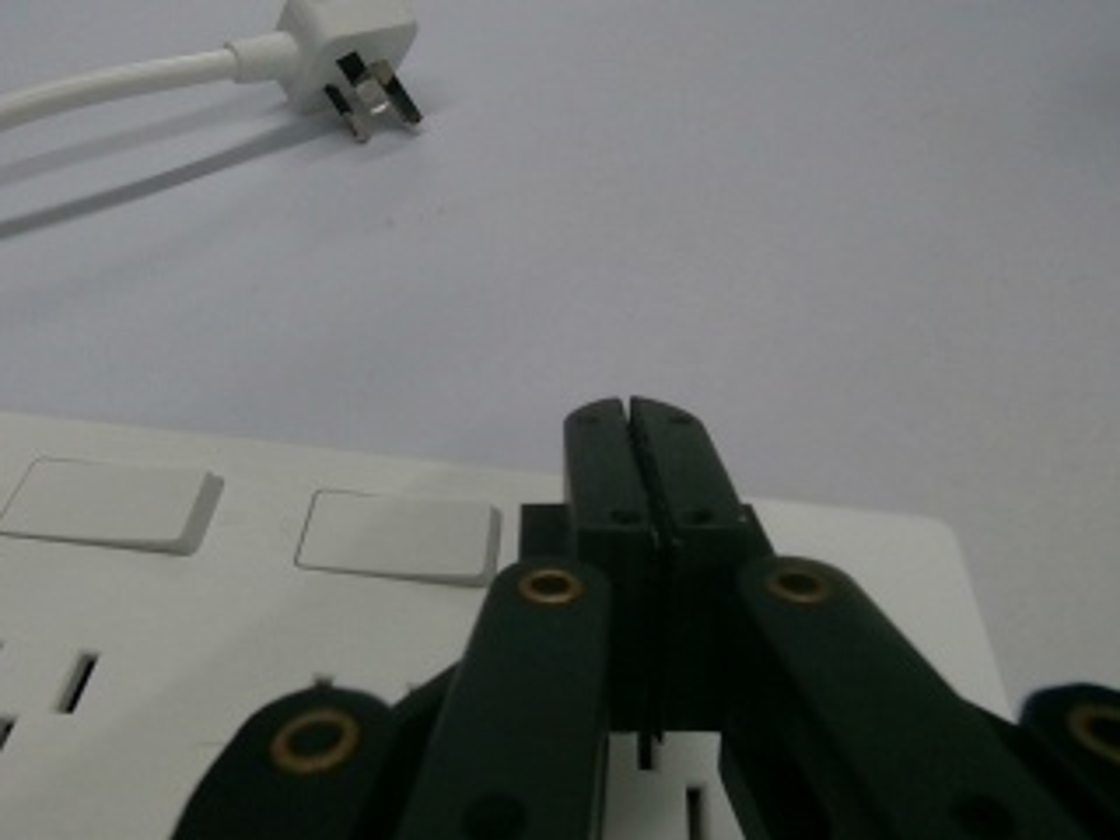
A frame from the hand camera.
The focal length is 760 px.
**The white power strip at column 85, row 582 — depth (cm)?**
11

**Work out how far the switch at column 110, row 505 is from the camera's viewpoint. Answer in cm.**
11

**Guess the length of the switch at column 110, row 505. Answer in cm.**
3

